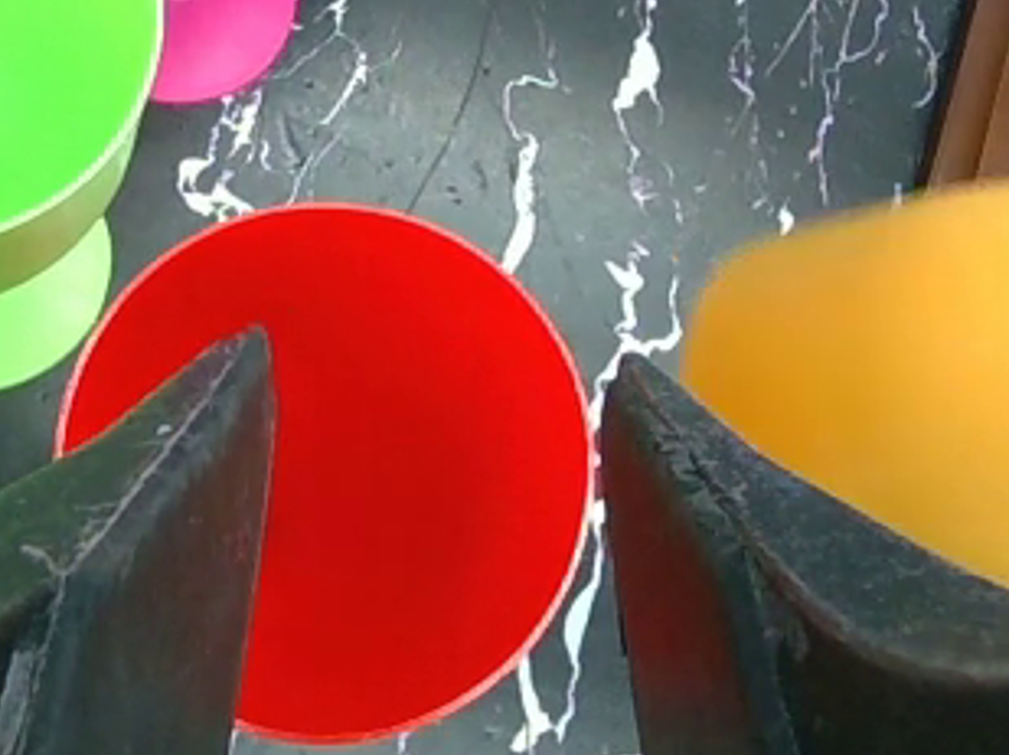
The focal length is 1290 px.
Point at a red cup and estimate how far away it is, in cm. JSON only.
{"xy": [373, 491], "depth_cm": 23.7}
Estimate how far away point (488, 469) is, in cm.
22.3
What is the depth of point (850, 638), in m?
0.065
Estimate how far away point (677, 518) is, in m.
0.099
